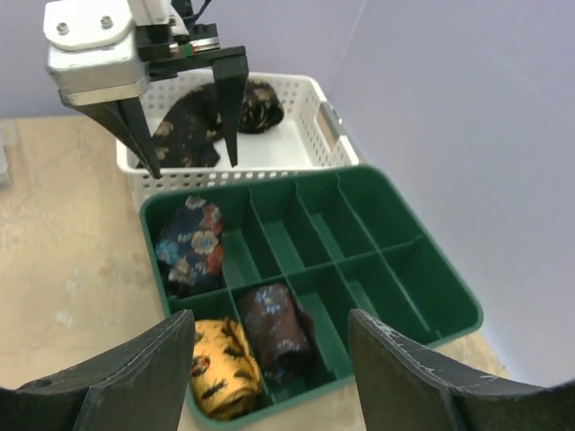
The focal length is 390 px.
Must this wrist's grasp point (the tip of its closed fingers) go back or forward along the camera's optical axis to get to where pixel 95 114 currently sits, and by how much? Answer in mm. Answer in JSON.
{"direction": "forward", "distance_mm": 115}

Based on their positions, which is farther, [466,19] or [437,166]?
[437,166]

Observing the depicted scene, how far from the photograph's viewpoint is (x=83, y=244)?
437mm

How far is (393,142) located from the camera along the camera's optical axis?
0.61 m

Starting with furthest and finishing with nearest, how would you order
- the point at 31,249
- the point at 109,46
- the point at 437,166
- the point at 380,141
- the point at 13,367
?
1. the point at 380,141
2. the point at 437,166
3. the point at 31,249
4. the point at 13,367
5. the point at 109,46

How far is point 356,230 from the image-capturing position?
48.1 centimetres

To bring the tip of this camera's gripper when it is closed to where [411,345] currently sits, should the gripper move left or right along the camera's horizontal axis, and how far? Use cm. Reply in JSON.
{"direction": "right", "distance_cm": 3.9}

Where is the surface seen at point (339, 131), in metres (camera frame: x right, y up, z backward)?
(0.072, 0.117, -0.549)

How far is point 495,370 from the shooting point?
0.46 metres

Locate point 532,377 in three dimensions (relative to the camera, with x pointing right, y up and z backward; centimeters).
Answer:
(27.9, -18.5, -44.6)

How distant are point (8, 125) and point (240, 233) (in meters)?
0.35

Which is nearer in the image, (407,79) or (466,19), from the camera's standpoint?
(466,19)

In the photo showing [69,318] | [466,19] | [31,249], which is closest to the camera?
[69,318]

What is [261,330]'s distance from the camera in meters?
0.34

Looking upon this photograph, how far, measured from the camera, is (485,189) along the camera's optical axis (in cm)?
47.7

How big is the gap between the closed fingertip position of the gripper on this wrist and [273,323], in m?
0.21

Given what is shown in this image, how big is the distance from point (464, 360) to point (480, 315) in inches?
3.73

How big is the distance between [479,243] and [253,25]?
1.475 ft

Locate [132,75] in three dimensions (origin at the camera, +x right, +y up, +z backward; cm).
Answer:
(-7.5, 6.7, -18.6)

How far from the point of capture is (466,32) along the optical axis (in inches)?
18.60

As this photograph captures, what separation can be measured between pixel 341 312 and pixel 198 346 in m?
0.17

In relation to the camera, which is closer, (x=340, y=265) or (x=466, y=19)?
(x=340, y=265)

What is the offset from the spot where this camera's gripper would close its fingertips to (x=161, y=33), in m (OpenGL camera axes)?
(-0.054, 0.126, -0.041)

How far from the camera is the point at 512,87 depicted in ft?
1.41

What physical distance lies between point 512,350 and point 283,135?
43.9 centimetres

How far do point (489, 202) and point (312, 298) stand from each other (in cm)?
24.2

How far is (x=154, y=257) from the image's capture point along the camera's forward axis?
35.0 centimetres
